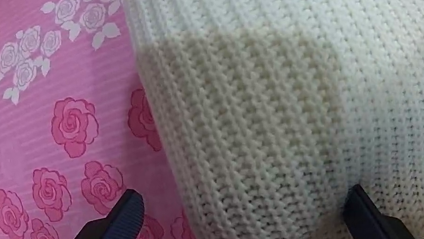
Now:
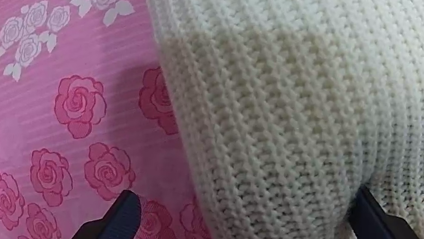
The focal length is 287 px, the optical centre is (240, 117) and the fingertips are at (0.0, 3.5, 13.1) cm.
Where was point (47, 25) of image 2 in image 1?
[40, 50]
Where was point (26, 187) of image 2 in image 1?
[29, 204]
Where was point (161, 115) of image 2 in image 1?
[149, 134]
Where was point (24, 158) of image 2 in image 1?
[26, 177]
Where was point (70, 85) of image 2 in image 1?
[64, 107]
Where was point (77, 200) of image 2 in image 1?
[76, 215]
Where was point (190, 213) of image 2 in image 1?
[180, 225]
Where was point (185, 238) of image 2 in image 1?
out of view
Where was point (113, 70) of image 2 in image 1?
[103, 92]
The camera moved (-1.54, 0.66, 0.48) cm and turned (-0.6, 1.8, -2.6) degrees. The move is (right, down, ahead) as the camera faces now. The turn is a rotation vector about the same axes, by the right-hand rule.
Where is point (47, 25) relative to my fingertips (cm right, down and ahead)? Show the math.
Match in image 1: (40, 50)
Lens distortion: too large to triangulate
Depth by eye ≈ 17.1 cm
Right of the camera ≈ -14.5 cm
Down from the camera ≈ -6.8 cm
From the fingertips = (right, down, depth) − fingertips = (-14.5, -6.8, 17.1) − (0.0, 3.5, 13.1) = (-14.5, -10.3, 4.0) cm
Would closing now pinch that exact spot? no
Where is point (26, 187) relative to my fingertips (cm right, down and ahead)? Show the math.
Match in image 1: (29, 204)
Lens distortion: too large to triangulate
Depth by eye ≈ 15.1 cm
Right of the camera ≈ -14.6 cm
Down from the camera ≈ 4.8 cm
From the fingertips = (right, down, depth) − fingertips = (-14.6, 4.8, 15.1) − (0.0, 3.5, 13.1) = (-14.6, 1.3, 2.0) cm
Would closing now pinch that exact spot? no
